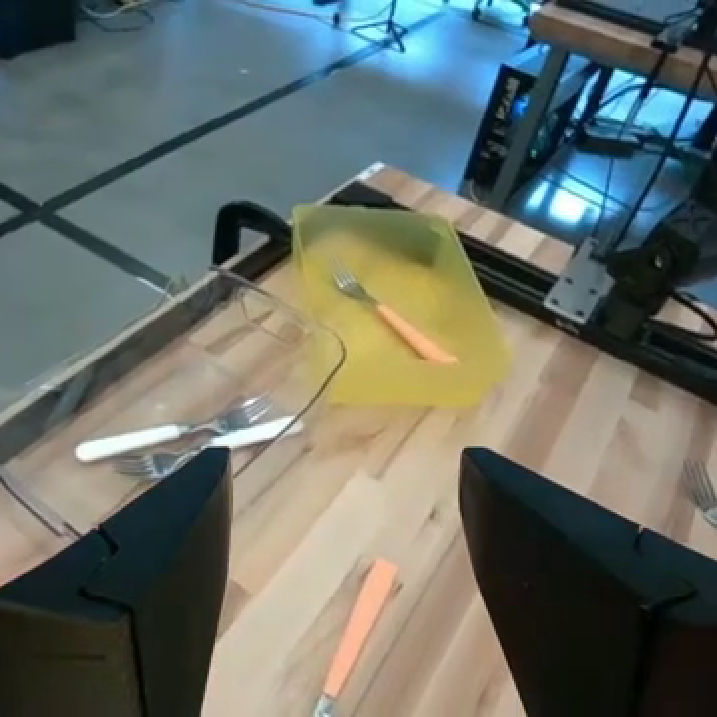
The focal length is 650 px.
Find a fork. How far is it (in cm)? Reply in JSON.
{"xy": [353, 289], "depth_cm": 73.3}
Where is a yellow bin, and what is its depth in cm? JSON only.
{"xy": [397, 247], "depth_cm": 79.0}
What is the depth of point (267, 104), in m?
3.07
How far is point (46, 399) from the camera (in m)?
0.55
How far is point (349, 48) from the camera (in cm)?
374.5
